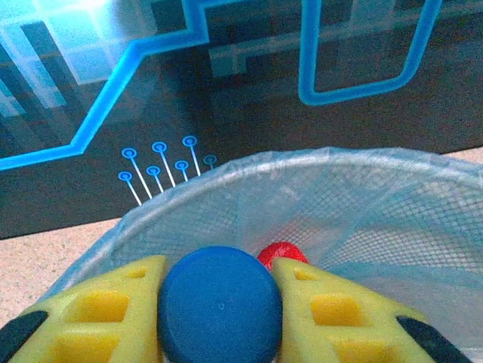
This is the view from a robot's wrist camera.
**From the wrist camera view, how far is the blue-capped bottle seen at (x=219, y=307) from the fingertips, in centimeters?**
1.7

